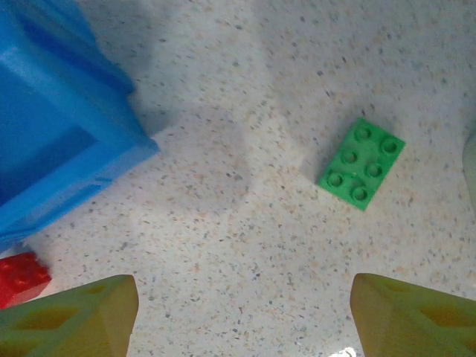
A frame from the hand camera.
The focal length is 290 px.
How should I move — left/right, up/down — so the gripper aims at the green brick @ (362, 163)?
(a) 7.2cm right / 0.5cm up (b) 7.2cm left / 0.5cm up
a

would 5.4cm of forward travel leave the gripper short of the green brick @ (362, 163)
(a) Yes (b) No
a

